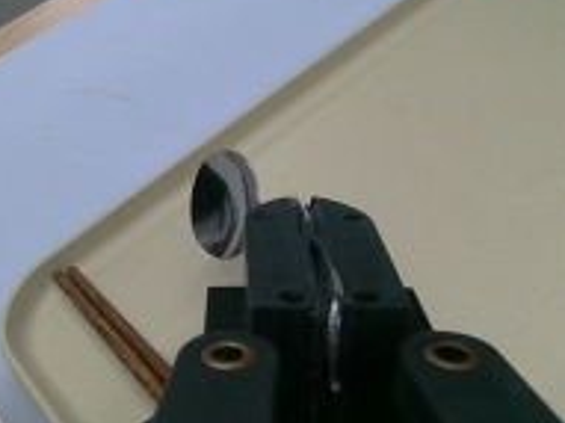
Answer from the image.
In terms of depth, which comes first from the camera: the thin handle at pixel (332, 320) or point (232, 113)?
thin handle at pixel (332, 320)
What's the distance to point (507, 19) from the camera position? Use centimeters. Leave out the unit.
33.0
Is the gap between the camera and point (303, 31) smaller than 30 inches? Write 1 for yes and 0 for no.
1
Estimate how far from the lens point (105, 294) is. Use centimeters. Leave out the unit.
24.8
